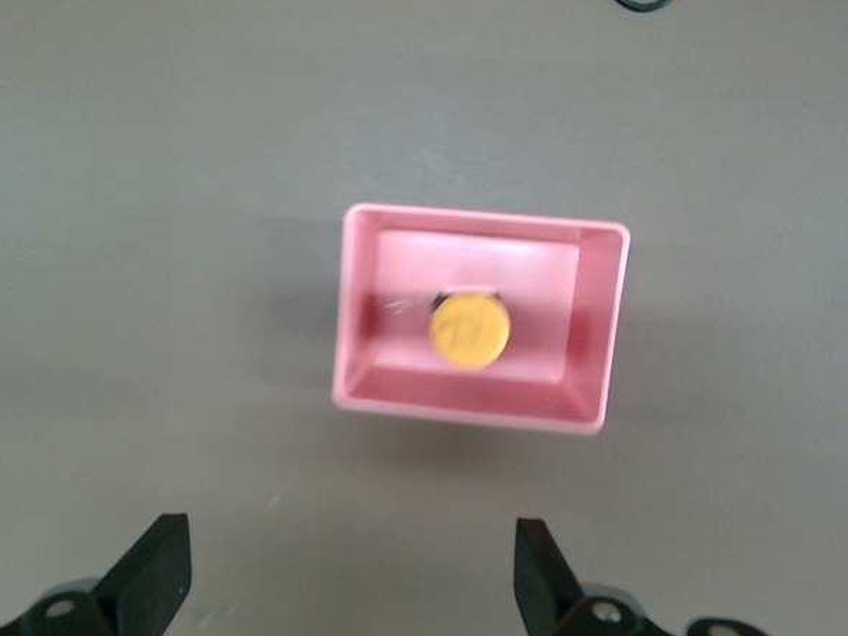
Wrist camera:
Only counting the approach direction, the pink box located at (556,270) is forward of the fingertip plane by 7.5 inches.
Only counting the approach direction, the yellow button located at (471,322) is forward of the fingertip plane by 4.6 inches.
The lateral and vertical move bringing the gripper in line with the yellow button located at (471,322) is 2.0 inches to the right and 2.0 inches up.
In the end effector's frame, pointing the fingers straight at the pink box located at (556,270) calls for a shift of 4.5 inches to the right and 3.0 inches up.
